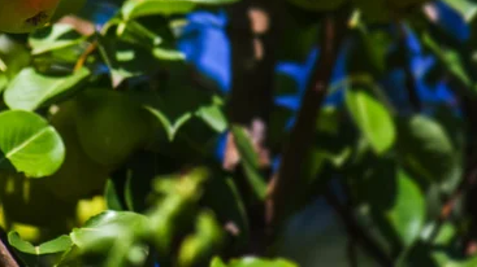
camera to the surface at 148,33 distance pls
About 99.6 centimetres.
Estimate the camera's range to the brown branch seen at 306,122.
About 109.1 centimetres.
For this image, determine the depth of the surface at 92,106.
About 98.4 centimetres.
is the surface at 385,175 nearer to camera compared to the surface at 168,147
Write 1 for yes and 0 for no.
0
How far do you reckon the brown branch seen at 306,122 is from the surface at 168,147?
About 12.6 centimetres.
